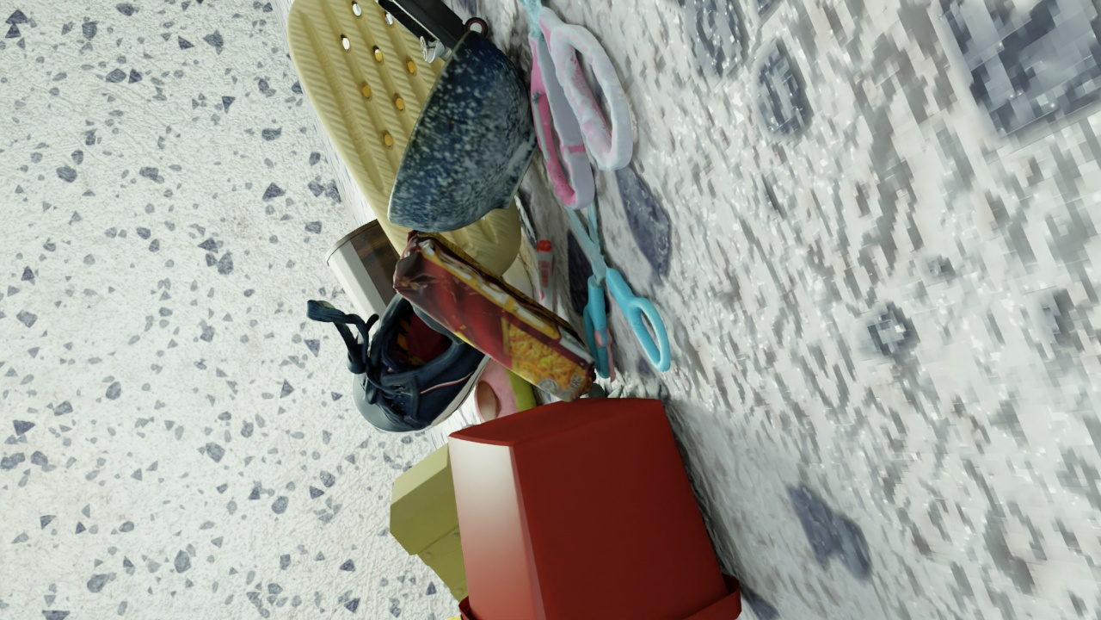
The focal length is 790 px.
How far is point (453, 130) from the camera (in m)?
0.41
